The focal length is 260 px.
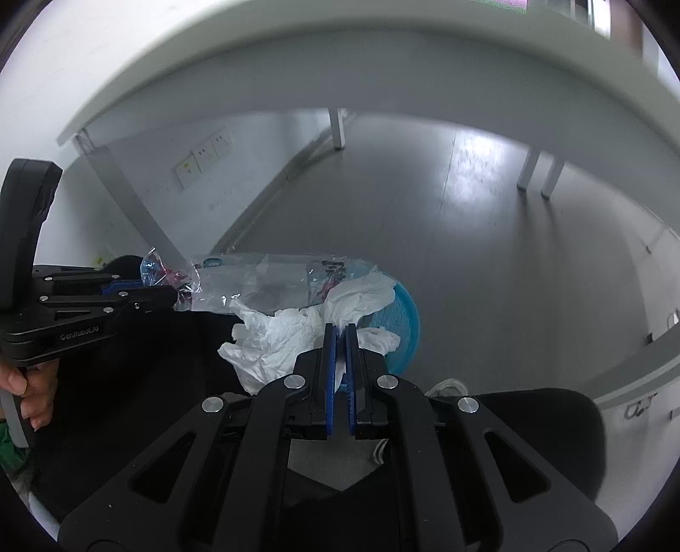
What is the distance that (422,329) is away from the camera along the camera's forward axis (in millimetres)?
695

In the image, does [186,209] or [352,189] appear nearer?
[186,209]

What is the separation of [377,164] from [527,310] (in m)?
0.916

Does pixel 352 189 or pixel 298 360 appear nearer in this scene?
pixel 298 360

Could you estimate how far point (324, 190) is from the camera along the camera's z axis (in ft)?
3.593

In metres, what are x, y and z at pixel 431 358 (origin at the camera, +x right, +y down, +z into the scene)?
(0.251, 0.239, 0.643)

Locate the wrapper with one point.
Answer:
(254,284)

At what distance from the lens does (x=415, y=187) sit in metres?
1.051

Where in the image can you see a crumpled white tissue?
(276, 335)

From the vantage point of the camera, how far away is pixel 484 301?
71.6cm

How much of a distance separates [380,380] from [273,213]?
1.039 meters

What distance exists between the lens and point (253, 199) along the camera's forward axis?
1007 mm

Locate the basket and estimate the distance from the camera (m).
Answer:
[404,322], 0.506 m

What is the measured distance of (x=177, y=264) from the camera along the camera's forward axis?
1.842 ft

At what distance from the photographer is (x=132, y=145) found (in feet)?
1.497

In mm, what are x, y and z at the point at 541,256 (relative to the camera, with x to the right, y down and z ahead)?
(783, -49, 777)

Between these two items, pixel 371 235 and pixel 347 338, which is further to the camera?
pixel 371 235

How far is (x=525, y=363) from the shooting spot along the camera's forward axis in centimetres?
57.9

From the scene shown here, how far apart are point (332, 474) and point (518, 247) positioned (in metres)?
0.966

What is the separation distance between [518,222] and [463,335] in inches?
23.44
